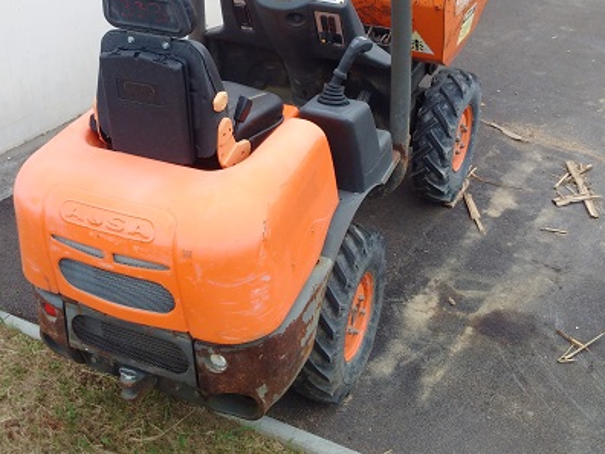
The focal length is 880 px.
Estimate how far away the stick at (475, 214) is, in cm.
448.5
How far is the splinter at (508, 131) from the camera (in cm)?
523.7
